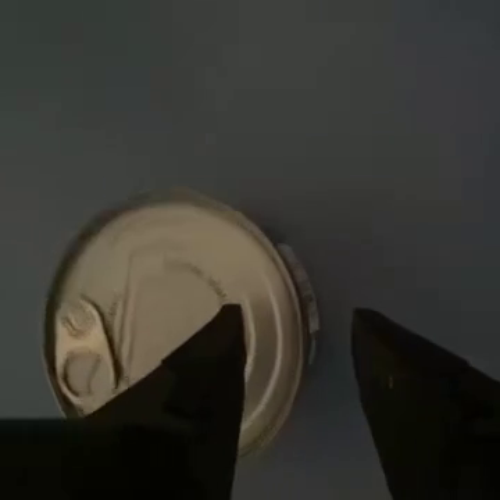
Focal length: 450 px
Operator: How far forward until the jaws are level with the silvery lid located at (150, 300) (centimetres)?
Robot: 3 cm
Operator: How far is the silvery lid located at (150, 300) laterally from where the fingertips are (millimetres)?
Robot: 45 mm left
